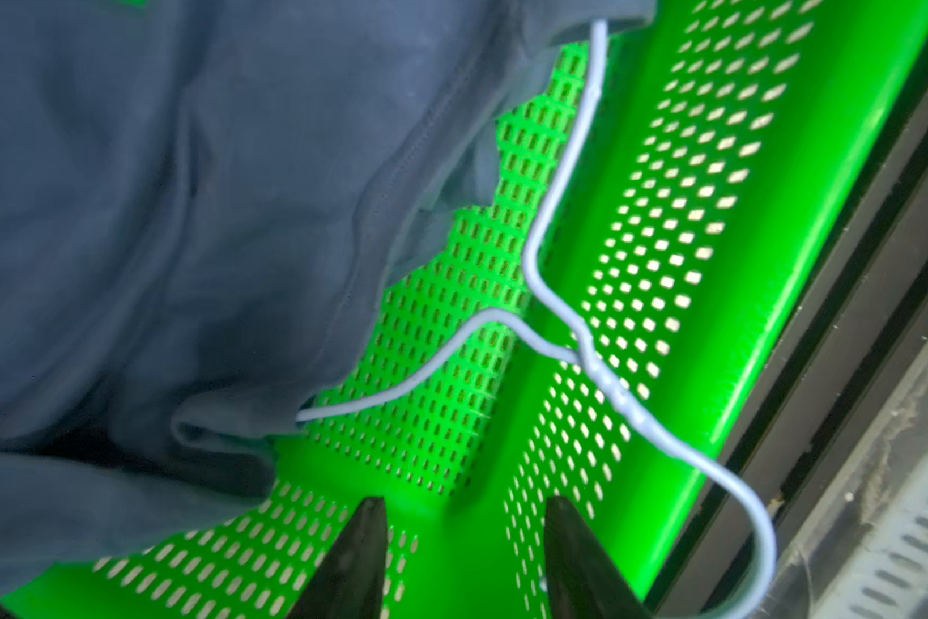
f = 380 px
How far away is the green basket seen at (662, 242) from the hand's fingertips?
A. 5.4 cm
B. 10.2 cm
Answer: B
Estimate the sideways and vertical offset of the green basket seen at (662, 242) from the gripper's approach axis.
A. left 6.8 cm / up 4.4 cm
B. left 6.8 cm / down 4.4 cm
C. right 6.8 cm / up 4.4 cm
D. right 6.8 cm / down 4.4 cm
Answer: C
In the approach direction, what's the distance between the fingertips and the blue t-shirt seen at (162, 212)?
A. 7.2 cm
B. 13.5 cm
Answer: A
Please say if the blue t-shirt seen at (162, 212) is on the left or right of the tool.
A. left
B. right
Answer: A
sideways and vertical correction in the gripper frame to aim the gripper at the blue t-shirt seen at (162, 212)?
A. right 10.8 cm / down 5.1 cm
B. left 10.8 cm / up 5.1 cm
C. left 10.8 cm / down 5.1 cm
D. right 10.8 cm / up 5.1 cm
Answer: B
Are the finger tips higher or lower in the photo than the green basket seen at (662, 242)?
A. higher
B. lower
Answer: B
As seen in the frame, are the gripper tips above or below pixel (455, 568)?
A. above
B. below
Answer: A
